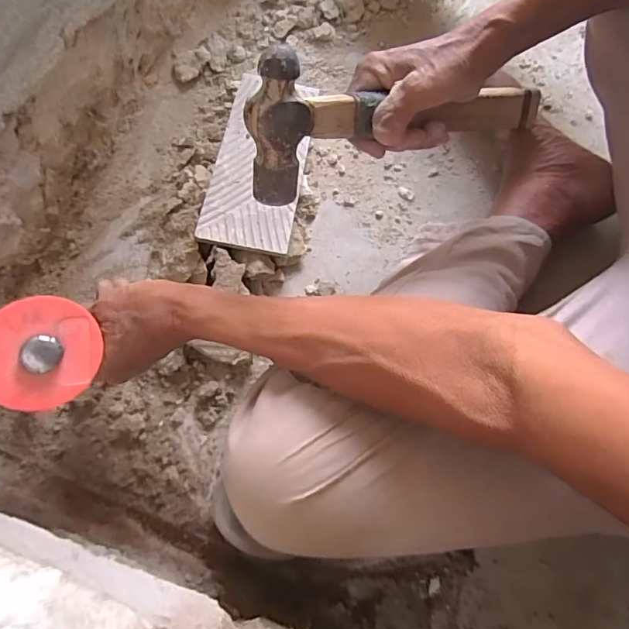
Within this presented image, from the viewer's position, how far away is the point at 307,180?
1.743ft

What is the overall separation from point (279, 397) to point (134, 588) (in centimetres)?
14.2

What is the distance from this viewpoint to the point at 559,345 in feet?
0.85

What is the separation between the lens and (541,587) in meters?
0.44

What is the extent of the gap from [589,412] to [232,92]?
0.52 meters

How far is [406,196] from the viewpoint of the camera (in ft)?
1.70

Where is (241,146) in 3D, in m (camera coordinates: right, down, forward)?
(-0.081, -0.189, 0.515)

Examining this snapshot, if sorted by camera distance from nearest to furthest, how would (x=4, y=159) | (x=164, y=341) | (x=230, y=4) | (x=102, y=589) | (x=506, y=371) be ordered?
(x=506, y=371) → (x=102, y=589) → (x=164, y=341) → (x=4, y=159) → (x=230, y=4)

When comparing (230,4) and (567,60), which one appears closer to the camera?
(567,60)

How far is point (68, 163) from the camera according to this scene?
1.619 feet

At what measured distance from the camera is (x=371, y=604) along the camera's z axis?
17.43 inches

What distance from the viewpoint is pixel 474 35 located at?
0.33 m

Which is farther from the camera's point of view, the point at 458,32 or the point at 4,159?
the point at 4,159

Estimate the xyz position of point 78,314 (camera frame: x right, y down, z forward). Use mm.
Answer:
(-172, -3, 363)

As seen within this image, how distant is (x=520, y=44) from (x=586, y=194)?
17.0 cm

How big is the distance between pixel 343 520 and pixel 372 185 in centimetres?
34.8

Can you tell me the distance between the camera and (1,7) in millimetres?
329

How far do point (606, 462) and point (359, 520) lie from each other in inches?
6.66

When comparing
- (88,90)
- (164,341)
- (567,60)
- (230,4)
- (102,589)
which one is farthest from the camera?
(230,4)

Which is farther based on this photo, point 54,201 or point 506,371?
point 54,201

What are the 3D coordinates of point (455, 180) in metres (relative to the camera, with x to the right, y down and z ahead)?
(0.160, -0.155, 0.520)

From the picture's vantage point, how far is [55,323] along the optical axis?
0.36 m

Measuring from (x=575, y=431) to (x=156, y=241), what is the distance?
0.44 metres
